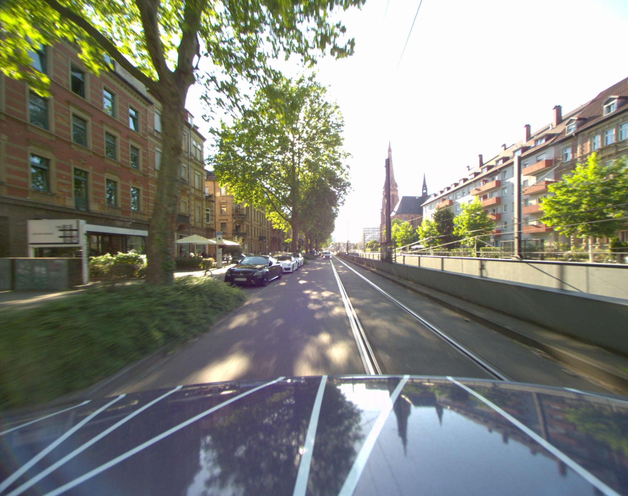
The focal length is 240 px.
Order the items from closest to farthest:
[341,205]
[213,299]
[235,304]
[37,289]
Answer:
[213,299] → [235,304] → [37,289] → [341,205]

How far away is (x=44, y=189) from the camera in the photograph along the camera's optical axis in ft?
50.0

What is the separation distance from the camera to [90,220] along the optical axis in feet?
56.9

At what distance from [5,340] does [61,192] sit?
17.7m

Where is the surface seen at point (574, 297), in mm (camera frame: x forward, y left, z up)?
(10671, -12215, -2305)

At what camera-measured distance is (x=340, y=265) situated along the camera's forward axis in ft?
83.5

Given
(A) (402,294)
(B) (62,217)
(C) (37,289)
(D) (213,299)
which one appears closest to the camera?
(D) (213,299)

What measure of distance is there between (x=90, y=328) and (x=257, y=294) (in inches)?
242

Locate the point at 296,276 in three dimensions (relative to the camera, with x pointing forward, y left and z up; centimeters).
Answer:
(1648, 114, -192)

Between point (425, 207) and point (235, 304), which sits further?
point (425, 207)

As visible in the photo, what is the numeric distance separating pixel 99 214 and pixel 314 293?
18044 mm

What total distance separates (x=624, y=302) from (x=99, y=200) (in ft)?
96.0

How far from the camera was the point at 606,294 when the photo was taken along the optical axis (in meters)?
9.35

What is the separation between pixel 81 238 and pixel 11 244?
6.47 metres

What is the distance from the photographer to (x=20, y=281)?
9951 millimetres

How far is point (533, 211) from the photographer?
33.0m

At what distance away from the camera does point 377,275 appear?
14671 mm

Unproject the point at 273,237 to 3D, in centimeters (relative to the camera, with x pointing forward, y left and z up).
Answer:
(7250, 1174, 306)

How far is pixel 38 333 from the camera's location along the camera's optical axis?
3.18 metres

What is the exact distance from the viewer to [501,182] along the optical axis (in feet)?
133

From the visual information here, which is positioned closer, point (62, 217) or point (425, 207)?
point (62, 217)

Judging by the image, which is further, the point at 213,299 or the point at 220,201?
the point at 220,201

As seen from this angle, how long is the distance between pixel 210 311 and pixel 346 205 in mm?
28665
